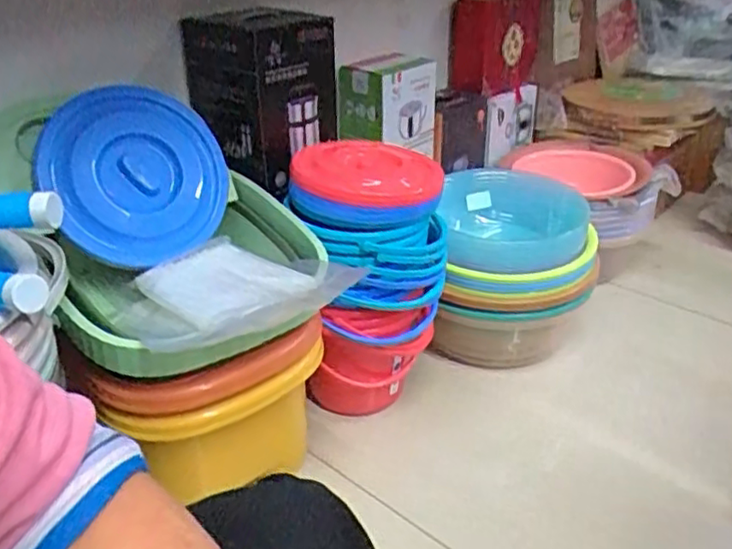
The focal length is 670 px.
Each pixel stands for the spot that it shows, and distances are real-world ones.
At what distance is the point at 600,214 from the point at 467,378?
0.46 meters

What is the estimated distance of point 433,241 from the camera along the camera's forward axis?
102.7 centimetres

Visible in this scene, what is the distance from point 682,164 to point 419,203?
1.17 metres

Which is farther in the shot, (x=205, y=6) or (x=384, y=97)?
(x=384, y=97)

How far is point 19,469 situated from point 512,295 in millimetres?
941

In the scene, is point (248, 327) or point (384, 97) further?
point (384, 97)

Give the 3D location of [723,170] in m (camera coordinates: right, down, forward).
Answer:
(0.883, -0.257, 1.655)

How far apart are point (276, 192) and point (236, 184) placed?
2.44 inches

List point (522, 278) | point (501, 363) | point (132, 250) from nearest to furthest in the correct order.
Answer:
1. point (132, 250)
2. point (522, 278)
3. point (501, 363)

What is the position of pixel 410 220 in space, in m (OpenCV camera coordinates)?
(0.063, -0.077, 0.954)

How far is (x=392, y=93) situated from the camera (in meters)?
1.32

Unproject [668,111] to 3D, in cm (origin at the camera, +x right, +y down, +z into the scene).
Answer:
(70.3, -37.9, 155.7)

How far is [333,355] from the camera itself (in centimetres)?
105.1

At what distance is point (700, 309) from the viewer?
1.51 m

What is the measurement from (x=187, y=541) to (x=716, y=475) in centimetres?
94.7

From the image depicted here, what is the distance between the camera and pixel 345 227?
3.159ft

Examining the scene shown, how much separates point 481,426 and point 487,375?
0.10 meters

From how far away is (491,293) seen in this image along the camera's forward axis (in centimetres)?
115.2

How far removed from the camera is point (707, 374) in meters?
1.28

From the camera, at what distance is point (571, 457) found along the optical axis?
115.9cm

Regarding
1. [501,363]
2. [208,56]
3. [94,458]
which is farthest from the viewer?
[501,363]

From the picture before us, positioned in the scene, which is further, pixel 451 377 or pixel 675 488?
pixel 451 377

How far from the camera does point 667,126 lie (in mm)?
1610
